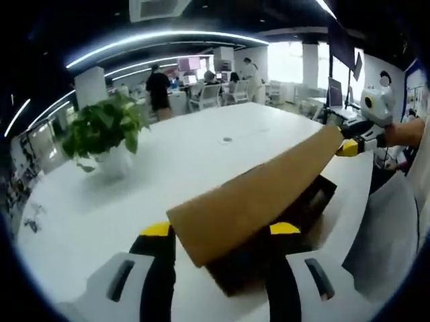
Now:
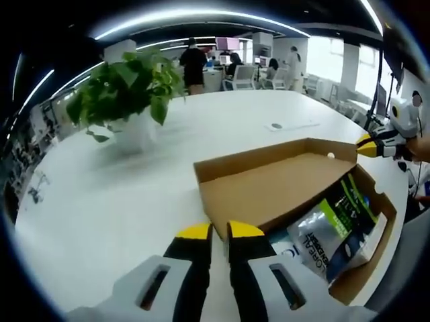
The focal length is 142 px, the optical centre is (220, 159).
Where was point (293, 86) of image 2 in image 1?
[256, 95]
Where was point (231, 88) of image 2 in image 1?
[197, 108]
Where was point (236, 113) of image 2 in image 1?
[195, 134]
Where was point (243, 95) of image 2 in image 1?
[204, 115]
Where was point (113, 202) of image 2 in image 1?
[107, 216]
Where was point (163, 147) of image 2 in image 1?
[138, 171]
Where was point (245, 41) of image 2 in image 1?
[207, 58]
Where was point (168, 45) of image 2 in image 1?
[135, 70]
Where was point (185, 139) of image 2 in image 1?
[154, 162]
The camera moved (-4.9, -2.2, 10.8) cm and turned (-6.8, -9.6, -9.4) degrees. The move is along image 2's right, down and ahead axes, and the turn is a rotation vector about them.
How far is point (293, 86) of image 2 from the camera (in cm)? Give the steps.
Same point in image 1: (256, 95)
Lens distortion: too large to triangulate
Depth by eye ≈ 308.7 cm
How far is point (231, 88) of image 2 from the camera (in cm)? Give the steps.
Same point in image 1: (197, 108)
Lens distortion: too large to triangulate
Depth by eye ≈ 241.7 cm
